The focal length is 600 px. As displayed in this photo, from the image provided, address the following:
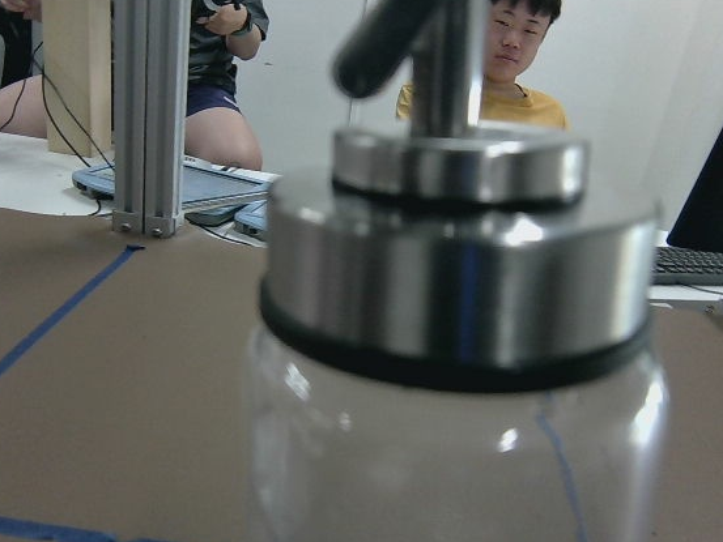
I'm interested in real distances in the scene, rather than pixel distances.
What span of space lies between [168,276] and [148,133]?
5.65 inches

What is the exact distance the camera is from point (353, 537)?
0.24 metres

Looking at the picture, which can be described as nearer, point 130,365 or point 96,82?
point 130,365

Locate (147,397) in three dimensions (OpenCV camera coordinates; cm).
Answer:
(-14.0, 8.3, 39.7)

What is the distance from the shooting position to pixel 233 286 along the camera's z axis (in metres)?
0.56

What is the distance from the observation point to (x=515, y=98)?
1.62 metres

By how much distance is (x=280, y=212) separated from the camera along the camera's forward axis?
34.6cm

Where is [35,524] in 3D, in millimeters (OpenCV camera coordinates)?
(-159, 124, 295)

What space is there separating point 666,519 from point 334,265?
0.26m

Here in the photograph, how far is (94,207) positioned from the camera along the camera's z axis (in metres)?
0.98

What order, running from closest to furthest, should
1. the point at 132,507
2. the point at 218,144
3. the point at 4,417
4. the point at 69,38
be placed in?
the point at 132,507
the point at 4,417
the point at 69,38
the point at 218,144

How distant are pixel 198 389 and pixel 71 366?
0.295 feet

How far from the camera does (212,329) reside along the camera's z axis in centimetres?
48.7

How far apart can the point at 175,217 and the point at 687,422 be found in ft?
1.65

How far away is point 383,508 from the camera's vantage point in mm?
236

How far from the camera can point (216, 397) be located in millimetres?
408

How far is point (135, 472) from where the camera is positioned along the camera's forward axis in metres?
0.34

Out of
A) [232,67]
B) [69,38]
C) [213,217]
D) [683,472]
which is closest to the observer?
[683,472]

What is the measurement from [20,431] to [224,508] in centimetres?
13.3

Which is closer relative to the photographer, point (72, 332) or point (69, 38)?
point (72, 332)

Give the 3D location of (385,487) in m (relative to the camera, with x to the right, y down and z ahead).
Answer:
(0.009, 0.085, 0.240)

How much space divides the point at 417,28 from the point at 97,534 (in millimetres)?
284

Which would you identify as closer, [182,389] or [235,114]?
[182,389]
